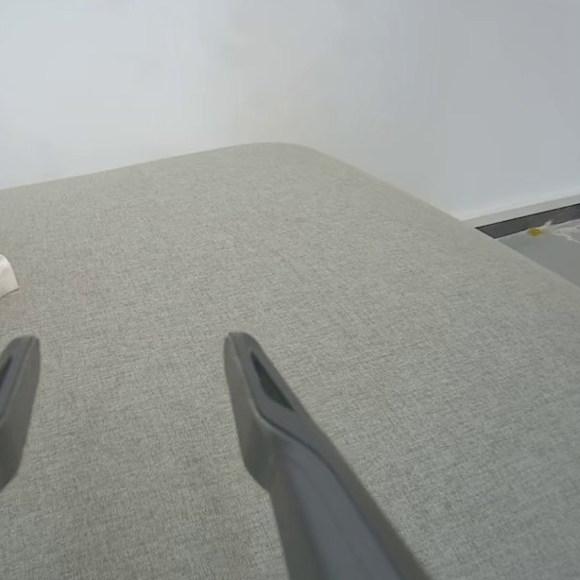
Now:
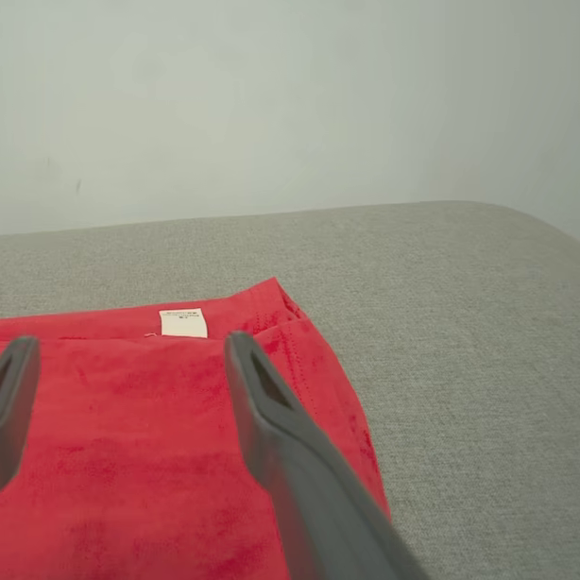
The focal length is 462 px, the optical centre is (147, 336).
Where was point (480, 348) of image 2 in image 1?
[241, 247]
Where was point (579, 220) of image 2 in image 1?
[361, 151]
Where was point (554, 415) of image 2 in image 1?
[291, 285]
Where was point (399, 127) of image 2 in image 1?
[198, 81]
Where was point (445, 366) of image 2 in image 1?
[213, 264]
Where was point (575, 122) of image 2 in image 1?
[342, 65]
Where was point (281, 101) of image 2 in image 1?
[88, 64]
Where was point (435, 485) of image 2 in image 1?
[196, 350]
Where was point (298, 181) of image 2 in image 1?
[119, 140]
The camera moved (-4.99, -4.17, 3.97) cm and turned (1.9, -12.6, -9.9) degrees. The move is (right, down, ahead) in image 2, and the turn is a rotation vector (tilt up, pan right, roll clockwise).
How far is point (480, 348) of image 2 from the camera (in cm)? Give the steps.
In image 1: (241, 247)
Lens distortion: small
Without the rotation = (241, 247) rotated by (-1.9, 12.6, 9.9) degrees = (366, 284)
Disparity in x = 366 - 480 = -114 px
Pixels from centre = 366 - 147 = 219 px
Depth = (focal length · move right - pixels from centre · move ahead) / disparity = (462 · (-4.99) - 219 · 3.97) / (-114) = (-2305.38 - 869.43) / (-114) = -3174.81 / (-114) = 27.8 cm
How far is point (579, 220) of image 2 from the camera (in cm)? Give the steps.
In image 1: (361, 151)
Lens distortion: too large to triangulate
Depth ≈ 62.6 cm
